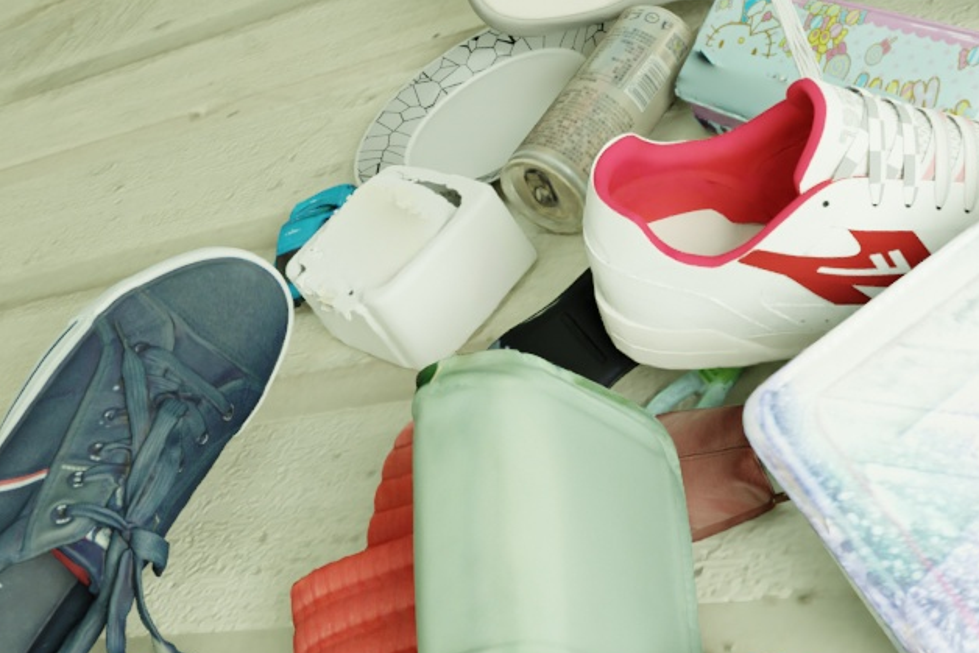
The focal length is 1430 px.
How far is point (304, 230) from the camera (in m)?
0.841
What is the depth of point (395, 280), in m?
0.707
